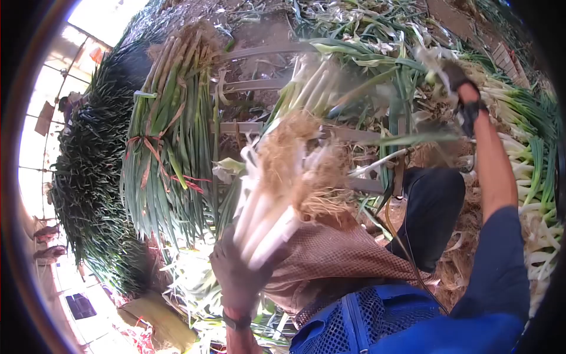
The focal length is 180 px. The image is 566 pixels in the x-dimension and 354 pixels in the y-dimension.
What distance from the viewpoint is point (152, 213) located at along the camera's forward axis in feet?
1.75

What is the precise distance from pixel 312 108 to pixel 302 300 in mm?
523

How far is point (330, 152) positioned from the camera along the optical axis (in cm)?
25.5

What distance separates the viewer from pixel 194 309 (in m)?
0.86

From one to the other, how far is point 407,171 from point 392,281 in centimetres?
42.9

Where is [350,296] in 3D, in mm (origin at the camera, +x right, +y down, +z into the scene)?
(87, 185, 232)

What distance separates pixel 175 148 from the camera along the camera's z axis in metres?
0.55

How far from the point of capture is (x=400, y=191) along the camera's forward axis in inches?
19.69

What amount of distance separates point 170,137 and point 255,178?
0.53 meters

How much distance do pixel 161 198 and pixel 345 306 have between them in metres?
0.70

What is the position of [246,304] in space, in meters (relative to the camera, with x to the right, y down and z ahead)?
(-0.089, 0.227, 0.263)

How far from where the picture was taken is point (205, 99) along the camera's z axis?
617 millimetres

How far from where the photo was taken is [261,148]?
257mm

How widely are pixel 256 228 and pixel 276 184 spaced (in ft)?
0.28

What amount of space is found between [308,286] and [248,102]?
897 millimetres

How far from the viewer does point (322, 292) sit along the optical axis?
0.35 m

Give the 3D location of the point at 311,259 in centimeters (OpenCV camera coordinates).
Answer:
(3.6, 18.0, 37.7)

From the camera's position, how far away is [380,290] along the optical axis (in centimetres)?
24.4
